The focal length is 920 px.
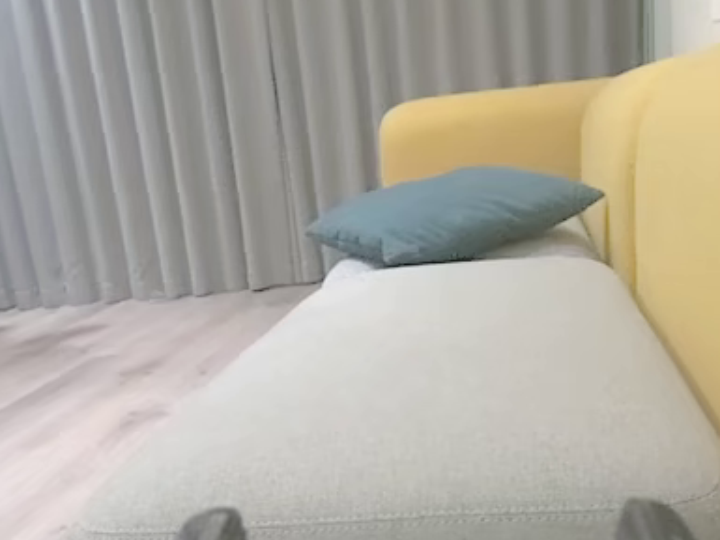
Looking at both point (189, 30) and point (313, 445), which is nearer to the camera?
point (313, 445)

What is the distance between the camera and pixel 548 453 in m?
0.700

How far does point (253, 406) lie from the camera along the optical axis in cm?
89.3

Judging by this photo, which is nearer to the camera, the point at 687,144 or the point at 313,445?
the point at 313,445

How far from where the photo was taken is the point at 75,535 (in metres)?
0.721

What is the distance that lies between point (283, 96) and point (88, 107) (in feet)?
2.655

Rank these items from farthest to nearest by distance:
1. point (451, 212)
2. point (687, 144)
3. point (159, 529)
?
point (451, 212) > point (687, 144) > point (159, 529)

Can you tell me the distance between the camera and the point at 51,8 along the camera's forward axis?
157.94 inches

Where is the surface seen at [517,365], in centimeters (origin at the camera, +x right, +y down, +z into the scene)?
(15.8, 9.5, 92.2)

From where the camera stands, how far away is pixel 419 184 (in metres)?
2.042

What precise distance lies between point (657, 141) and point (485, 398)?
0.693 m

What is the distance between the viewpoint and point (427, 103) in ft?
10.149

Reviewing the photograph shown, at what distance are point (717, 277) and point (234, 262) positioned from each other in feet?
10.738

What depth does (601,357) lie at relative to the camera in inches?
37.52

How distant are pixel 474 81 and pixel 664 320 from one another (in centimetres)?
271.9

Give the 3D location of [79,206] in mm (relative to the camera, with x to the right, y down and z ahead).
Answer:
(-1178, -249, 4106)

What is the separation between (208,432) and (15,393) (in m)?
1.993

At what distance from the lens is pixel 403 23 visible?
3.814 meters

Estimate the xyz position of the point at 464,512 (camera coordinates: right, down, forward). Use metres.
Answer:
(0.076, 0.176, 0.653)

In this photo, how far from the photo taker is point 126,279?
4119 mm

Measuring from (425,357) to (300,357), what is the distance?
16.3 cm

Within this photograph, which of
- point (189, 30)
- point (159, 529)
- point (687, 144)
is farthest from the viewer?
point (189, 30)
